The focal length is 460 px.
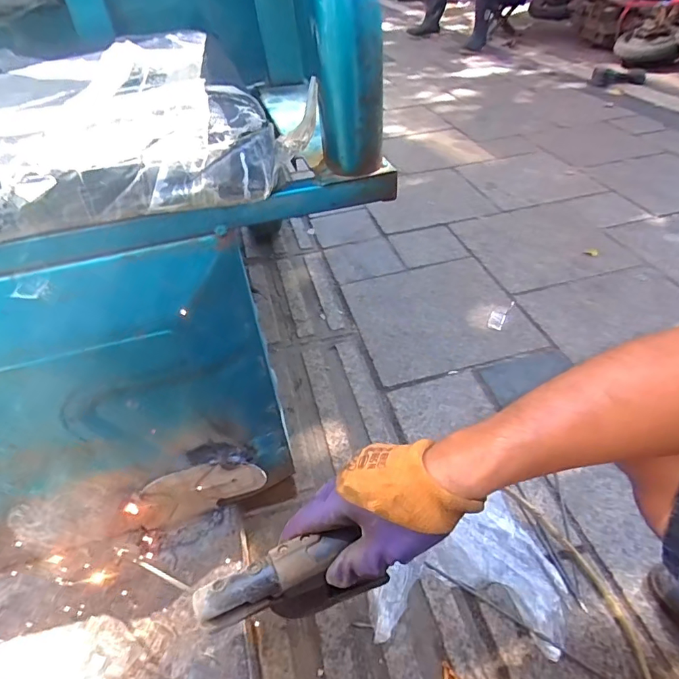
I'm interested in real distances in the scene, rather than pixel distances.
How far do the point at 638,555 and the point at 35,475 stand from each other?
0.786 m

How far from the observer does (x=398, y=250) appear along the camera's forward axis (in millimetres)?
1371

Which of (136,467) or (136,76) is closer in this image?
(136,76)

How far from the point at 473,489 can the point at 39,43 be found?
2.143ft

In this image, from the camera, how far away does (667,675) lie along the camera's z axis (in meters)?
0.561

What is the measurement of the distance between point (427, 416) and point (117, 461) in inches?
24.32

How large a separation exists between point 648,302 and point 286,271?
3.069 feet

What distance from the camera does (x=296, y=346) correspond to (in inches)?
43.74

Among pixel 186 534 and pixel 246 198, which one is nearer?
pixel 246 198

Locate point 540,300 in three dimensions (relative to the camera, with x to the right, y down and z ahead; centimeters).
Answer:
(50.5, -9.6, 113.9)

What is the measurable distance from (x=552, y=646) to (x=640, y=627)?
126 mm

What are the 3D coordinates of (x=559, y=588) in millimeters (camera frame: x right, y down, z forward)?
(319, 361, 650)

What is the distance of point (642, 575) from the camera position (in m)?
0.648

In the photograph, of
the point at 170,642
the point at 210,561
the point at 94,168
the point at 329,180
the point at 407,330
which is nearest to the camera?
the point at 94,168

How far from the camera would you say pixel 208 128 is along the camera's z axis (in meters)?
0.293

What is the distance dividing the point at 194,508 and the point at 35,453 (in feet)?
0.545

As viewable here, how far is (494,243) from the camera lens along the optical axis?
54.11 inches

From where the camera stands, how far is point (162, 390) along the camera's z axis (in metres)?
0.388

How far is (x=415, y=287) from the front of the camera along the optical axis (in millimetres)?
1256

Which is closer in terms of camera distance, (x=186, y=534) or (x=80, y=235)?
(x=80, y=235)

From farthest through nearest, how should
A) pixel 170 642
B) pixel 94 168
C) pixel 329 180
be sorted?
pixel 170 642 > pixel 329 180 > pixel 94 168

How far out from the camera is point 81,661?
1.341 feet

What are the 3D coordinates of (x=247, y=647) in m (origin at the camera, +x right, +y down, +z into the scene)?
(-0.082, 0.276, 0.407)
